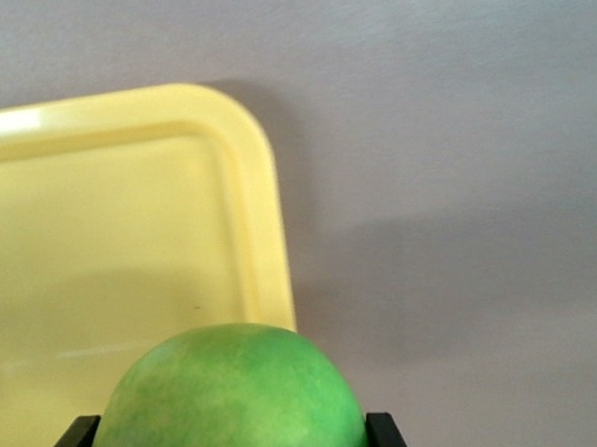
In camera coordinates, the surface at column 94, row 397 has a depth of 265 mm.
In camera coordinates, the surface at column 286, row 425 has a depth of 119 mm.
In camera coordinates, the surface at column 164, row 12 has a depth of 210 mm.
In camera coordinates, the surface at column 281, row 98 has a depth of 224 mm.
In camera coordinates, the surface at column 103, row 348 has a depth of 255 mm.
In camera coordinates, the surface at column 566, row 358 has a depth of 275 mm.
